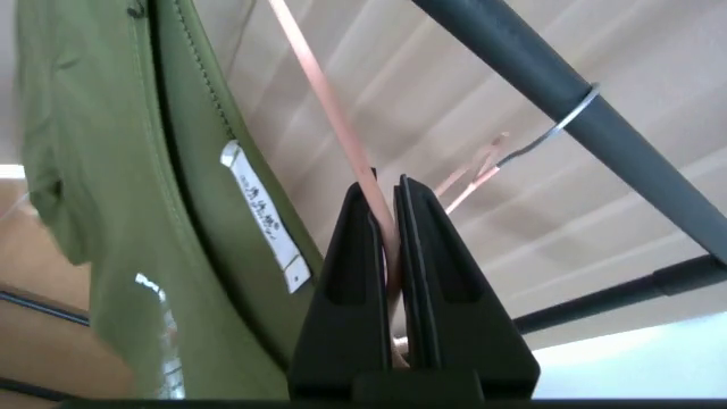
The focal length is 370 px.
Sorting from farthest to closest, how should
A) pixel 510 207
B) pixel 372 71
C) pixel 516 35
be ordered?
pixel 510 207, pixel 372 71, pixel 516 35

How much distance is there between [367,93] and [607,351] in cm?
100.1

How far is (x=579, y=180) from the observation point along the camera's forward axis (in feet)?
2.31

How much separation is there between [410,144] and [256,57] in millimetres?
311

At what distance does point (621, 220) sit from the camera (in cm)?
74.9

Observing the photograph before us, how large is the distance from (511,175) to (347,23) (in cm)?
43.2

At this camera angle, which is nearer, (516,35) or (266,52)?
(516,35)

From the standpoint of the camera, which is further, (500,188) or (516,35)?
(500,188)

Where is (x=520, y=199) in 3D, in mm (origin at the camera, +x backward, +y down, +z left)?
(-777, -14, -334)

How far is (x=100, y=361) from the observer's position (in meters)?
0.81

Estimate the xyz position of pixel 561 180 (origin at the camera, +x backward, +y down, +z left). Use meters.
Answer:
(-0.716, -0.050, -0.388)

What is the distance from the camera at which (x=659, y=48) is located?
49.7 cm

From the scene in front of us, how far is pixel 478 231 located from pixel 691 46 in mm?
496

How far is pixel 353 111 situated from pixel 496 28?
527 mm

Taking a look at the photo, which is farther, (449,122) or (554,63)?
(449,122)

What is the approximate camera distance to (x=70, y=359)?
0.78m

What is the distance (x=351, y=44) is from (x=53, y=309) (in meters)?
0.83

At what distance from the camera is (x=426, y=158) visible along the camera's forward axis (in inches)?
28.57

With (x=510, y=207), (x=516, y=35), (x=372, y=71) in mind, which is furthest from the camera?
(x=510, y=207)

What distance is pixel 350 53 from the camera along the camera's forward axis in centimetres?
55.8

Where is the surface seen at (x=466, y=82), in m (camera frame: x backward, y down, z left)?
(-0.578, -0.194, -0.163)

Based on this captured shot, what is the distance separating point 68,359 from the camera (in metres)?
0.77

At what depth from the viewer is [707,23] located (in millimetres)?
466
